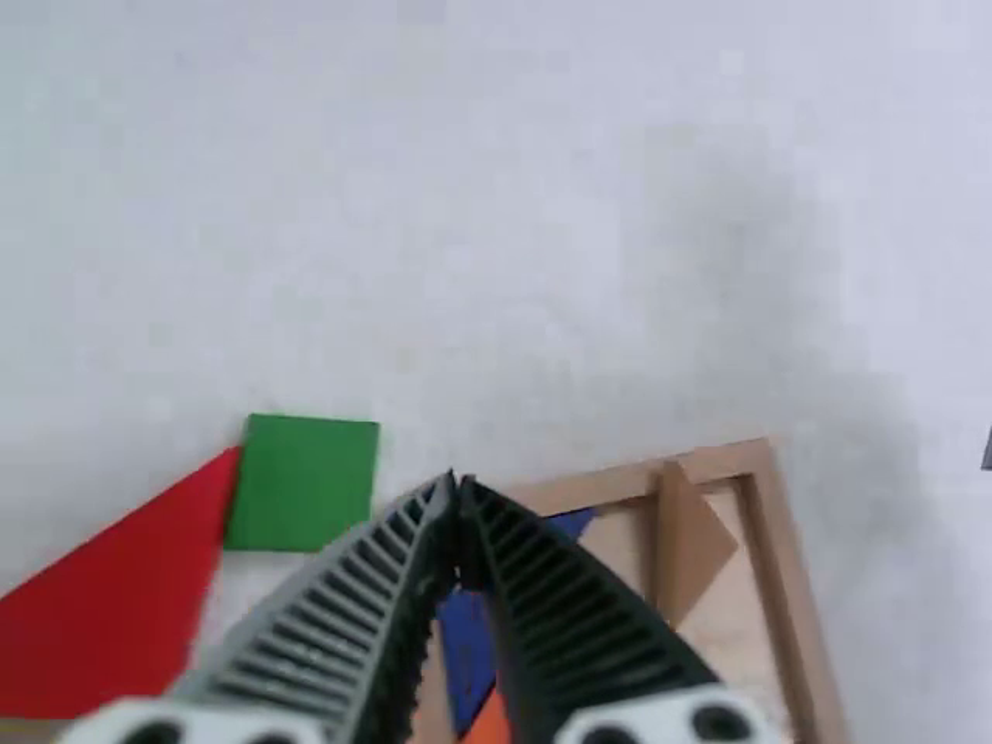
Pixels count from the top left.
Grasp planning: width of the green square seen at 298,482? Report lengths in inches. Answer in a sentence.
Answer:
A gripper closing on the green square seen at 298,482 needs an opening of about 1.4 in.
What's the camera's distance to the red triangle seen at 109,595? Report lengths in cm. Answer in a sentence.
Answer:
The red triangle seen at 109,595 appears at a camera distance of 17.6 cm.
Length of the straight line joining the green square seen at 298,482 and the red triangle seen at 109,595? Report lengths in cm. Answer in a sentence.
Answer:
The real-world distance between the green square seen at 298,482 and the red triangle seen at 109,595 is approximately 5.3 cm.
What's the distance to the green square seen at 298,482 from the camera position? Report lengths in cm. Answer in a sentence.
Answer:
The estimated depth of the green square seen at 298,482 from the camera is 18.3 cm.
